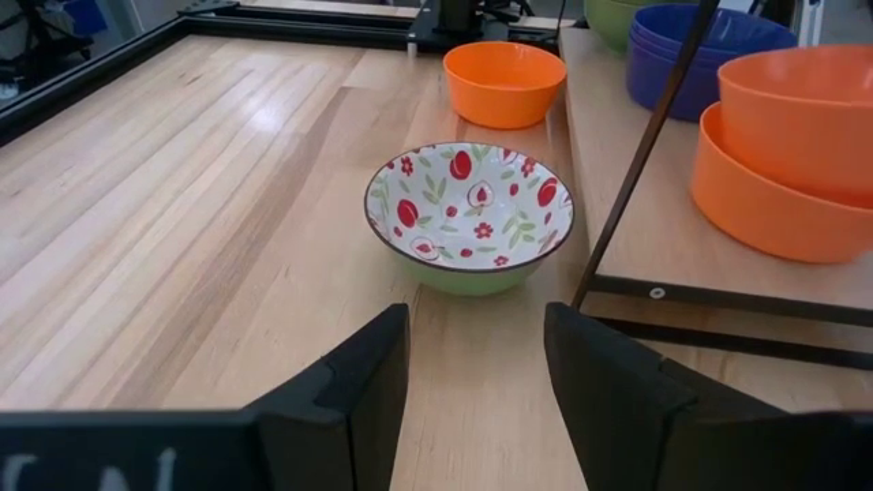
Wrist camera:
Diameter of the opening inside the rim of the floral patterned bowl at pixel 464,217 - 111 mm
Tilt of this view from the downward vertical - 47 degrees
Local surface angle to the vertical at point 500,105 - 12 degrees
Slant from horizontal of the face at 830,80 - 54 degrees
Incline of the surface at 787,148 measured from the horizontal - 85 degrees
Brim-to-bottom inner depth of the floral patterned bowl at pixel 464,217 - 45 mm
